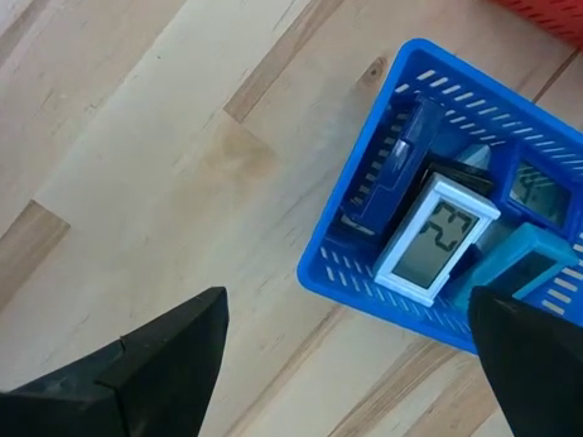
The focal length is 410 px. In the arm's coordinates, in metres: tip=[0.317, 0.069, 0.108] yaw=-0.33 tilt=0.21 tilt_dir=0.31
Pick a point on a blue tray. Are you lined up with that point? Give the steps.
Blue tray: at (341, 273)
Going straight down, the gripper lands at: (312, 242)
Error right in the image ≈ 0.018 m
Error up in the image ≈ -0.022 m
Image right, in the arm's axes = (cos(yaw), sin(yaw)) = (cos(-0.33), sin(-0.33)) = (0.946, -0.324)
Image up, in the arm's axes = (-sin(yaw), cos(yaw)) = (0.324, 0.946)
Move = error right × image right + error up × image up = 0.018 × (0.946, -0.324) + (-0.022) × (0.324, 0.946) = (0.010, -0.027) m
Goal = tip + move = (0.317, 0.069) + (0.010, -0.027) = (0.327, 0.042) m
Distance to move = √(0.010² + (-0.027)²) = 0.029 m
Lined up (within 0.02 m)? 0.029 ≥ 0.02, so no
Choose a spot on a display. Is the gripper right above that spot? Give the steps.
Display: at (439, 238)
Going straight down, the gripper lands at: (312, 242)
Error right in the image ≈ 0.067 m
Error up in the image ≈ -0.005 m
Image right, in the arm's axes = (cos(yaw), sin(yaw)) = (cos(-0.33), sin(-0.33)) = (0.946, -0.324)
Image up, in the arm's axes = (-sin(yaw), cos(yaw)) = (0.324, 0.946)
Move = error right × image right + error up × image up = 0.067 × (0.946, -0.324) + (-0.005) × (0.324, 0.946) = (0.062, -0.026) m
Goal = tip + move = (0.317, 0.069) + (0.062, -0.026) = (0.379, 0.043) m
Distance to move = √(0.062² + (-0.026)²) = 0.067 m
Lined up (within 0.02 m)? 0.067 ≥ 0.02, so no
